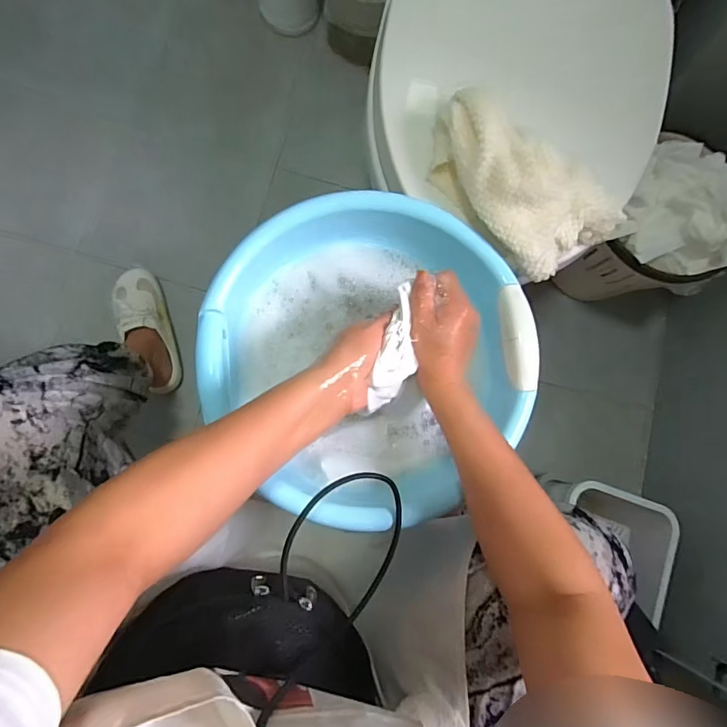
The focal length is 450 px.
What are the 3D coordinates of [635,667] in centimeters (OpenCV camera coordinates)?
(17.7, 19.9, 29.5)

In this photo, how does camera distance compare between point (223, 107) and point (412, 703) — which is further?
point (223, 107)

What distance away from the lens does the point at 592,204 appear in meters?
0.47

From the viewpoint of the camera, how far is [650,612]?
2.349ft

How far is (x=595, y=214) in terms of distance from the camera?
47.6cm

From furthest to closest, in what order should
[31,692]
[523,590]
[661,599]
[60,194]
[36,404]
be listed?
[60,194] > [661,599] > [36,404] > [523,590] > [31,692]

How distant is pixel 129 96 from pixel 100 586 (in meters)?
0.93

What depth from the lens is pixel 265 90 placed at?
0.97 meters

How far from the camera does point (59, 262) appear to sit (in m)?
0.90

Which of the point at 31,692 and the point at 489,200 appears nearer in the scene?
the point at 31,692

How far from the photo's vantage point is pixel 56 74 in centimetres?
86.5

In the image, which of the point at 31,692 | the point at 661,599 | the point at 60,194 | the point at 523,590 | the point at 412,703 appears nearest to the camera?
the point at 31,692

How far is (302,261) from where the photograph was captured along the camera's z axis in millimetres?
536

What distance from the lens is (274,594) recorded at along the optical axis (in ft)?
1.24

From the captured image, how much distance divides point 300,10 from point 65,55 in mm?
475

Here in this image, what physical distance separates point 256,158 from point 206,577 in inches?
32.52

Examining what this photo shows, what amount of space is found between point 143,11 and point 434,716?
1221 mm

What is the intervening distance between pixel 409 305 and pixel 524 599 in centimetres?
26.5

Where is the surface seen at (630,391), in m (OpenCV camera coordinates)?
(0.546, 0.056, 0.924)

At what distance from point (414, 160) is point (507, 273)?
0.562ft

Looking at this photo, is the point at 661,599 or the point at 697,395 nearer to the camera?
the point at 661,599

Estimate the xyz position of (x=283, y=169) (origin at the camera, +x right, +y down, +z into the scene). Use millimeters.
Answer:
(-171, -417, 968)

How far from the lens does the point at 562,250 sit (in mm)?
493
